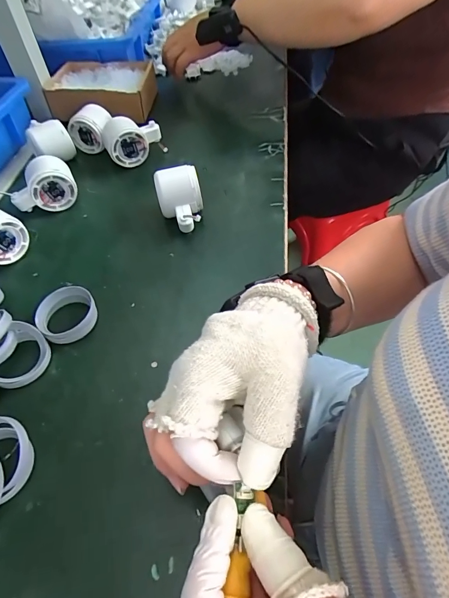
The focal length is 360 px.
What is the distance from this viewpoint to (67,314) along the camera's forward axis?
400 millimetres

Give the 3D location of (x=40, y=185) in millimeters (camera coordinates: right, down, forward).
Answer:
(-239, -147, 474)

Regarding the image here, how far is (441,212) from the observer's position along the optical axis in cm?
28.5

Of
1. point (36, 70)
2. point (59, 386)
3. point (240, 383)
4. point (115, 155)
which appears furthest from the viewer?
point (36, 70)

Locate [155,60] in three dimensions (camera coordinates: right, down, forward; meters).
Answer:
(-0.158, -0.543, 0.829)

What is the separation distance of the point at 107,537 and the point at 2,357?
19.5 centimetres

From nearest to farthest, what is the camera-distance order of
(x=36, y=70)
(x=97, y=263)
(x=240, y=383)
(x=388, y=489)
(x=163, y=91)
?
(x=240, y=383)
(x=388, y=489)
(x=97, y=263)
(x=36, y=70)
(x=163, y=91)

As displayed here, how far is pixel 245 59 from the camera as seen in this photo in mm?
807

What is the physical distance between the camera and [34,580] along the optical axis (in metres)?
0.252

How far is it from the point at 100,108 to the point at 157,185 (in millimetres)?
240

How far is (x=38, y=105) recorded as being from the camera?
0.647m

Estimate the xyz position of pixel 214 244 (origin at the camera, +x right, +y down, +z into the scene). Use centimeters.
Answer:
(-1.2, -6.8, 45.8)

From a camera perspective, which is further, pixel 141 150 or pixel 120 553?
pixel 141 150

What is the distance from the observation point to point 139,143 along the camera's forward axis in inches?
21.52

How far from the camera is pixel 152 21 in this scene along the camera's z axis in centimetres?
89.0

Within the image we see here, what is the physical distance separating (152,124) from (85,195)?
0.153m

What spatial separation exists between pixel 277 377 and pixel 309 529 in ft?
0.708

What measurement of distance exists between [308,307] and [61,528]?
24.4 cm

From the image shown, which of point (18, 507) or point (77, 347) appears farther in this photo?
point (77, 347)

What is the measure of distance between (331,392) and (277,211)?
9.76 inches

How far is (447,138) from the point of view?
2.902 feet

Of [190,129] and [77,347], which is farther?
[190,129]

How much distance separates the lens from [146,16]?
0.865 meters
